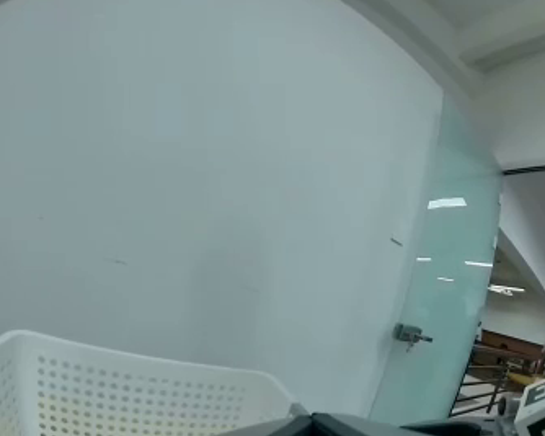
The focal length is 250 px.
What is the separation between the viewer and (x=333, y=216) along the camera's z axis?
986mm

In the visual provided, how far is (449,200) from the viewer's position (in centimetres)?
121.9

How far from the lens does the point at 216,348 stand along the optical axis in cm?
76.3

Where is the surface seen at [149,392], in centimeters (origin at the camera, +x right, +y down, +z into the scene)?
(-17.3, 21.5, 25.8)

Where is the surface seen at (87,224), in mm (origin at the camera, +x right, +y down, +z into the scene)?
(-564, -11, 698)

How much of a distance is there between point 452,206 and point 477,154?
512 millimetres

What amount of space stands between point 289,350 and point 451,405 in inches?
56.66

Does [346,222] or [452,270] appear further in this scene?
[452,270]

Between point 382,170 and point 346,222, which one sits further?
point 382,170

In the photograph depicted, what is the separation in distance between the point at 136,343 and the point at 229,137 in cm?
74.2

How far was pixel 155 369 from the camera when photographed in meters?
0.270

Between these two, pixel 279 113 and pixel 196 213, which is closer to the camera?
pixel 196 213

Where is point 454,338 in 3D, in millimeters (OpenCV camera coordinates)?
(1125, 689, 1138)

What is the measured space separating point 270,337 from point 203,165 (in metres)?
0.641

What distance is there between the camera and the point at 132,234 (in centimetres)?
74.0

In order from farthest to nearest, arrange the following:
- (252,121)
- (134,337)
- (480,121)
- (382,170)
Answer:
1. (480,121)
2. (382,170)
3. (252,121)
4. (134,337)

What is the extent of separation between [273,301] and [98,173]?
71.3cm

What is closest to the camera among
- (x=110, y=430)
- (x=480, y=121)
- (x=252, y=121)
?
(x=110, y=430)

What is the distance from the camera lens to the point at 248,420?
28.8 cm

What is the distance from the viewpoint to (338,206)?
0.999m

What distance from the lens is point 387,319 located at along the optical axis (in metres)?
1.031

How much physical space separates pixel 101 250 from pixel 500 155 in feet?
8.423

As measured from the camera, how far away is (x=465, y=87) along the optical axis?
188.9 centimetres
